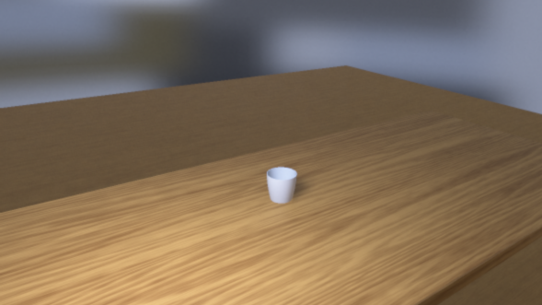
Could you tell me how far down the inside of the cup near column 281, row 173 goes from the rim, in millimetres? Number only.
50
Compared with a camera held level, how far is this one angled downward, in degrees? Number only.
22
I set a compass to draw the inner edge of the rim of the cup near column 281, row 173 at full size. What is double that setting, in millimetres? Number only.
60
